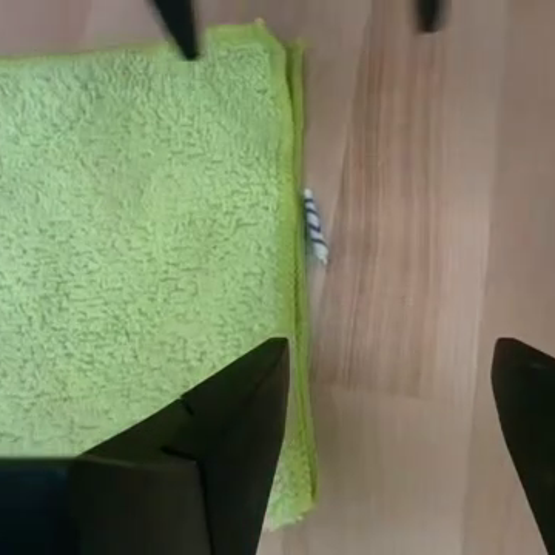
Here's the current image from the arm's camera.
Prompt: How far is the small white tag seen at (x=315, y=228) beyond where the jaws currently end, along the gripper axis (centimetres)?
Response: 4.9 cm from the fingertips.

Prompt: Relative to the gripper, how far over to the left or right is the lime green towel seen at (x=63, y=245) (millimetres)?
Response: For the lime green towel seen at (x=63, y=245): 95 mm to the left.

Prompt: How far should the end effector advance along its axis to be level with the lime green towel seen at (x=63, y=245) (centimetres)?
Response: Estimated 4.7 cm.

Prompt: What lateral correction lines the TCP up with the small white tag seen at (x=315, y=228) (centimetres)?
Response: 1.9 cm to the left.

